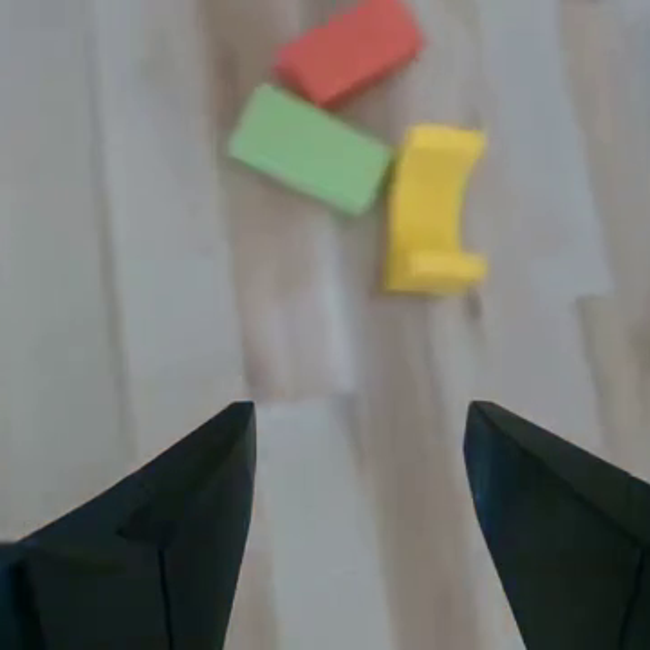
If the arms must not cross, with one working from the image's left and the other from its right, which object goes to the left arm, the yellow block at pixel (x=432, y=206) or the green block at pixel (x=309, y=148)?
=> The green block.
Seen from the camera, does reaching the yellow block at pixel (x=432, y=206) from its left put the hand between the green block at pixel (x=309, y=148) and the yellow block at pixel (x=432, y=206)?
=> Yes.
